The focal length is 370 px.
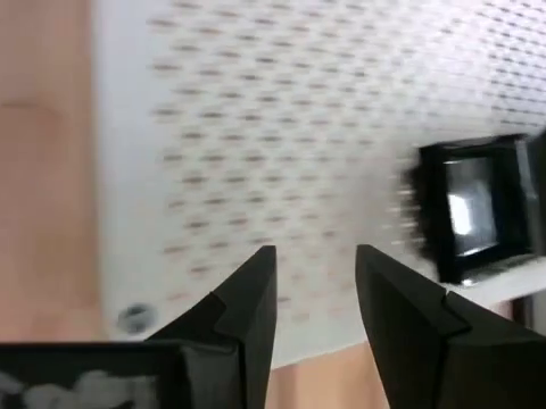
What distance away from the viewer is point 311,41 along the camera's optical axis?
0.520 feet

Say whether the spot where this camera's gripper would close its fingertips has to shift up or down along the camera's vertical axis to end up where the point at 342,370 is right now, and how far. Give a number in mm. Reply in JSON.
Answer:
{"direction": "down", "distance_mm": 140}

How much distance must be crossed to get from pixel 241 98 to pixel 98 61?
0.163ft

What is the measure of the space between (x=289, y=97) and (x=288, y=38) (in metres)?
0.025

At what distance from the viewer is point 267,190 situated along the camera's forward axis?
147mm

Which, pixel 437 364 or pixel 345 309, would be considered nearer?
pixel 437 364

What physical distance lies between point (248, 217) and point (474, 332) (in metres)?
0.095

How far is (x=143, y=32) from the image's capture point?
12.8 centimetres

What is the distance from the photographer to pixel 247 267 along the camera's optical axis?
8.8cm

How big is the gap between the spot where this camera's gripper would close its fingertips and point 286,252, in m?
0.041

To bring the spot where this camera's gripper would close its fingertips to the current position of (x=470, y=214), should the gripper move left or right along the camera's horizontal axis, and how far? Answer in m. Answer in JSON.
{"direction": "right", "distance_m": 0.075}

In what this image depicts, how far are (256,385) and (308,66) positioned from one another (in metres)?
0.128

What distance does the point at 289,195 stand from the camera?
15.1 cm

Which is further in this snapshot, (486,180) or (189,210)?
(486,180)

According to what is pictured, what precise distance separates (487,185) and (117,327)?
0.550 feet

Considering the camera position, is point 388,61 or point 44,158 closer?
point 388,61

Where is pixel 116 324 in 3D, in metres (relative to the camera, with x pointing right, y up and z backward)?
(-0.050, -0.039, -0.121)

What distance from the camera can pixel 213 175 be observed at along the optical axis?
137 millimetres

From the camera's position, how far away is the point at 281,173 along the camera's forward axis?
0.149 metres

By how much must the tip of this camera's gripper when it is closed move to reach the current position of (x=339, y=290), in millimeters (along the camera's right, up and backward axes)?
(13, -19, -50)

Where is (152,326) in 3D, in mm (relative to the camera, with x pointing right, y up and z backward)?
(-40, -41, -126)

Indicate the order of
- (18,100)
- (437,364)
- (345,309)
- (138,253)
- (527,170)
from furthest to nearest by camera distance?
(18,100) > (527,170) > (345,309) > (138,253) > (437,364)

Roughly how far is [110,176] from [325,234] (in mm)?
86

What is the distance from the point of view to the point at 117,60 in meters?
0.124

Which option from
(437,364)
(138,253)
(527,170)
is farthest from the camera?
(527,170)

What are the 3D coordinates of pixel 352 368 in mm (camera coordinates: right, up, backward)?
(76, -158, -353)

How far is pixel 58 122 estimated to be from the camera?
252 mm
